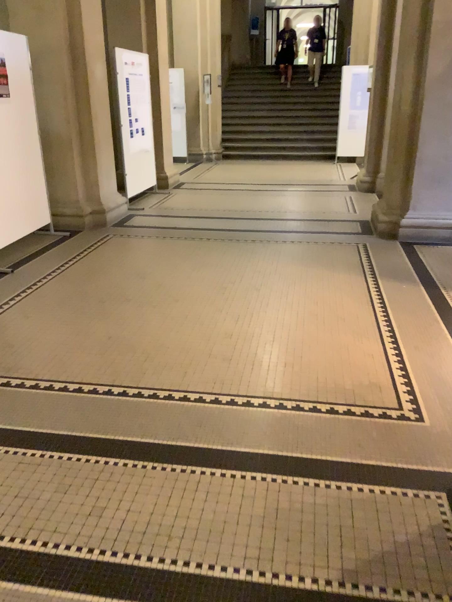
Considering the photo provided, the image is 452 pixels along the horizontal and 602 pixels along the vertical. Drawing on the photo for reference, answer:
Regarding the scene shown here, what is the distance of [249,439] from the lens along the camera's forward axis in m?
2.18

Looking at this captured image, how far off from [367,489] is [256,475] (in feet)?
1.37

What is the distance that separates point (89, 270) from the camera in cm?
432

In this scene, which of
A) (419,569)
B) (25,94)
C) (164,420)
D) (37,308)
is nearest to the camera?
(419,569)

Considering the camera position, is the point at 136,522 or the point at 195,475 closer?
the point at 136,522

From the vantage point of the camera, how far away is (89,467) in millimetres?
2021

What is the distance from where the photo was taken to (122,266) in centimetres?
442

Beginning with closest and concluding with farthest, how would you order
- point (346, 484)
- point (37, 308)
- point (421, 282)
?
point (346, 484), point (37, 308), point (421, 282)

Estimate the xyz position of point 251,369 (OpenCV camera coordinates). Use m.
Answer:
(0.15, 0.41, 2.75)

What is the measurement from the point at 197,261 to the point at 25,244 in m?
1.75

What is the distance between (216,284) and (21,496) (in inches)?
92.0

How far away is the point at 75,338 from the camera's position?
10.3 ft

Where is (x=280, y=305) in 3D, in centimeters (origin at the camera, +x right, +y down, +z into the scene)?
(39, 8, 354)

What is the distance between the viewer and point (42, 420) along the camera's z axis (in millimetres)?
2322

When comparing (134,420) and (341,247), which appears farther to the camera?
(341,247)

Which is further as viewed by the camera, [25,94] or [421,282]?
[25,94]

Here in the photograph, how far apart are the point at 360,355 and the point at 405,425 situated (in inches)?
26.1

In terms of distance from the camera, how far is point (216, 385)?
103 inches

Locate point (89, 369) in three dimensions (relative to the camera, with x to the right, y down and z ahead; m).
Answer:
(-0.75, 0.41, 2.78)

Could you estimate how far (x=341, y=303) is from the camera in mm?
3555

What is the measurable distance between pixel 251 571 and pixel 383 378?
1.37 meters

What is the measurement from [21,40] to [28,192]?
1396 mm

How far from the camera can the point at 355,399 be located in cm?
245
